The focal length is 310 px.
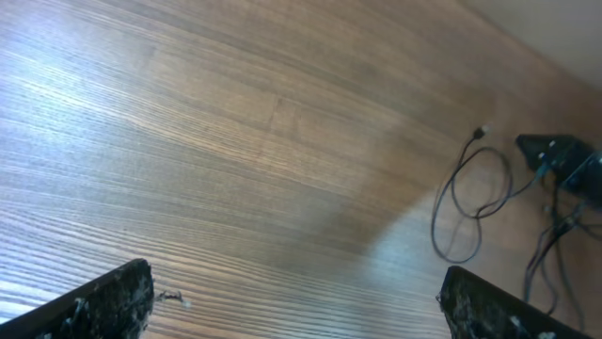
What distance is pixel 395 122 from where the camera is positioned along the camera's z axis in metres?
0.484

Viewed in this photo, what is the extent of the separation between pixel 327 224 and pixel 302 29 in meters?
0.281

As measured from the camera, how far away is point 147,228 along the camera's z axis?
0.365 metres

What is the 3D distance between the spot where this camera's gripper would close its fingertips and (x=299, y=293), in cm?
36.4

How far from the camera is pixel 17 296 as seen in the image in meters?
0.324

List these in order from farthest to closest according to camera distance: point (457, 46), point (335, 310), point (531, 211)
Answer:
point (531, 211) → point (457, 46) → point (335, 310)

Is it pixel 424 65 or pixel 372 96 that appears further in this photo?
pixel 424 65

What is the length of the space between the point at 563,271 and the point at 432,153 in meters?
0.421

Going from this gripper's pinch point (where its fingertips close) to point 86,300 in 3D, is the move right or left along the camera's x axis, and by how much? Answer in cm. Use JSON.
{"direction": "left", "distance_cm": 4.7}

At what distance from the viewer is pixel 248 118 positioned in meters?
0.406

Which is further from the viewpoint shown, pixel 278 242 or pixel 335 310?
pixel 335 310

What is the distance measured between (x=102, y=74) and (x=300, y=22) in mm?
261

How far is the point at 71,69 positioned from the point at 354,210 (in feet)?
1.307

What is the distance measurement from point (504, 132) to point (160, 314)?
0.637 meters

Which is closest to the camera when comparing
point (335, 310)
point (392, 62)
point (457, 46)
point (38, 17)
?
point (38, 17)

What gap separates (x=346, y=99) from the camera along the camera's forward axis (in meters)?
0.454

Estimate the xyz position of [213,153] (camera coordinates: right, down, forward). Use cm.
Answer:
(-11.3, -2.2, 39.0)

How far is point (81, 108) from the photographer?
13.45 inches

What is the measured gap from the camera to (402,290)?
490 millimetres

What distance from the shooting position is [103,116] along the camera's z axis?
1.147 ft

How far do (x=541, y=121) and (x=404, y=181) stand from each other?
0.349 meters

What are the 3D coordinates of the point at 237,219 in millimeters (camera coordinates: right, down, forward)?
(-84, 65, 401)

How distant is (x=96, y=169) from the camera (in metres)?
0.347

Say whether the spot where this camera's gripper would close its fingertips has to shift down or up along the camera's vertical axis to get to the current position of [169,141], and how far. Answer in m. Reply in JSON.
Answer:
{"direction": "up", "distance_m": 0.069}

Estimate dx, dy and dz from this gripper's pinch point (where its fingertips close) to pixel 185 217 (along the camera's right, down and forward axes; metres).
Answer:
(-0.143, 0.025, 0.285)

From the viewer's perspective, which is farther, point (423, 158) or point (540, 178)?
point (540, 178)

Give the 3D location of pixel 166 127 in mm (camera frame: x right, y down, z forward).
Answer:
(-164, -52, 372)
